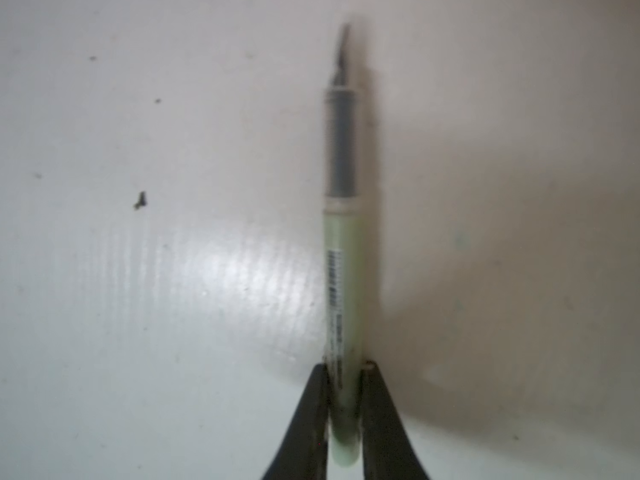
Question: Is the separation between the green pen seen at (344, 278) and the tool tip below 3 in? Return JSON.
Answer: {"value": true}

